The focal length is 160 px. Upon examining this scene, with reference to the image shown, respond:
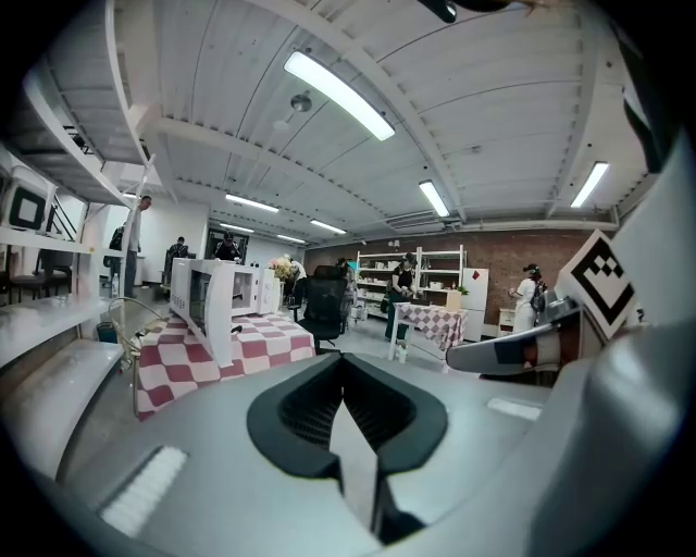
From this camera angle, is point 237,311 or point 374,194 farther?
point 374,194

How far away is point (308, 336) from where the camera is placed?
63.4cm

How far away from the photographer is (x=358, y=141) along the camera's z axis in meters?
1.891

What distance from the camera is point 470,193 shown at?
248.1 cm

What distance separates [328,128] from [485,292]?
3888 mm

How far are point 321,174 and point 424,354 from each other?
3525 millimetres

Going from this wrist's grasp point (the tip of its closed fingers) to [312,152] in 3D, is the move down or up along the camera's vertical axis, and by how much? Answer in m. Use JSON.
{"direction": "up", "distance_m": 1.954}

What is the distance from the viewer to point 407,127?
1346 millimetres

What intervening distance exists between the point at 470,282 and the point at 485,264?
0.829 m

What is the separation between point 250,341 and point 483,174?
3.456 metres

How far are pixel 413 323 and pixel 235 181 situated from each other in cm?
425.1

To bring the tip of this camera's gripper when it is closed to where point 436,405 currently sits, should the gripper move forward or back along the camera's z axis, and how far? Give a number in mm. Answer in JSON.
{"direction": "back", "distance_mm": 61}

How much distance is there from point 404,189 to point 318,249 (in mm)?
3824

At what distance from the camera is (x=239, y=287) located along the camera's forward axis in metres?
0.782

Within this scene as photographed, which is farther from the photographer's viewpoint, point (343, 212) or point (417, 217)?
point (343, 212)

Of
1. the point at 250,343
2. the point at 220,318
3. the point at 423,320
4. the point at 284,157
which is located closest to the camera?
the point at 220,318

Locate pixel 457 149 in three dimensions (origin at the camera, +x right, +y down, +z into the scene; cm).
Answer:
(153.1, -170.9, 162.8)

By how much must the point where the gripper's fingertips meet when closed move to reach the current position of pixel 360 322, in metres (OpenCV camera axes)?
(0.405, 1.133, 3.922)

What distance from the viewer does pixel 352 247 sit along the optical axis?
553.1 cm

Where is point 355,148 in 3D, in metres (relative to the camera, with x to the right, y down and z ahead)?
(0.159, -1.848, 2.030)

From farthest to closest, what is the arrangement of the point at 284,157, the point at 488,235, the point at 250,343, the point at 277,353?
the point at 488,235
the point at 284,157
the point at 277,353
the point at 250,343

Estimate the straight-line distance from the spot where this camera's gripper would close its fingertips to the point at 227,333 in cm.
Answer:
33.7

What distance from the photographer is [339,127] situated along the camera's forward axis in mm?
1667

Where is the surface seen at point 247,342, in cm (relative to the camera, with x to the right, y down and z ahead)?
(-32.6, 22.5, 48.5)

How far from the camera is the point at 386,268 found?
4457mm

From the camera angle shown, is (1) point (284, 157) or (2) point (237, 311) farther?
(1) point (284, 157)

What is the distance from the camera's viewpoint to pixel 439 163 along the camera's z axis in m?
1.845
